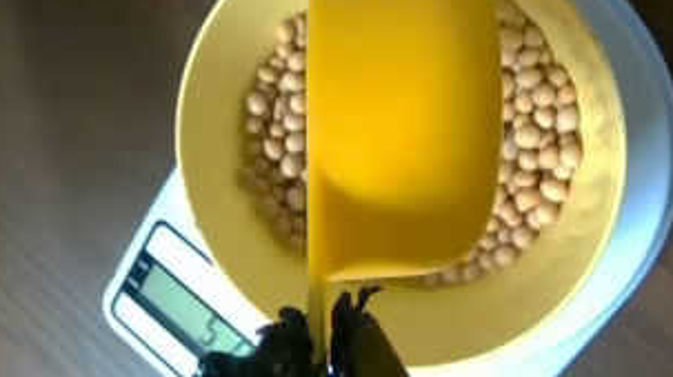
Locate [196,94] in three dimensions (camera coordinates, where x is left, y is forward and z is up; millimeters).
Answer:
(40, 203, 27)

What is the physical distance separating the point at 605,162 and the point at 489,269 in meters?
0.05

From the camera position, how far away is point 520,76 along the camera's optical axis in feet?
0.67

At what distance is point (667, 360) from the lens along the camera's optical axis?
0.837 ft

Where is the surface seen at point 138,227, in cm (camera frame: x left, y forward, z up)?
(8.6, 31.3, -1.6)

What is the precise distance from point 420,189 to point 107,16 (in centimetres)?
23.6

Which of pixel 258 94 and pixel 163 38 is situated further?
pixel 163 38

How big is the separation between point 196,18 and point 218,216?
0.11 m

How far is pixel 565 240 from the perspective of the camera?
0.652ft

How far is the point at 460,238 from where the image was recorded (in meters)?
0.11

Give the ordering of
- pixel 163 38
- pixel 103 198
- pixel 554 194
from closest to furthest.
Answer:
pixel 554 194
pixel 163 38
pixel 103 198

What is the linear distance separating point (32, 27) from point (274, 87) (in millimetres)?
153

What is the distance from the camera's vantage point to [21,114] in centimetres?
32.2

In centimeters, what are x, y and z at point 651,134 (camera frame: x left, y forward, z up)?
(-8.9, 20.8, 1.6)

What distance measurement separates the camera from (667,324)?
0.25 m

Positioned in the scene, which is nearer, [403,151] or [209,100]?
[403,151]

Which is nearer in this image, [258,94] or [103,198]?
[258,94]

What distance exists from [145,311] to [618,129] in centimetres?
20.5

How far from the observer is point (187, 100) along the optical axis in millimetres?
202

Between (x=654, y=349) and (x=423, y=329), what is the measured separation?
0.10 metres

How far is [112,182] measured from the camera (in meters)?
0.31

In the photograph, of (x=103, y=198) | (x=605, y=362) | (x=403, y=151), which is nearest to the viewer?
(x=403, y=151)

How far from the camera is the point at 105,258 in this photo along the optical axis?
32.1 centimetres
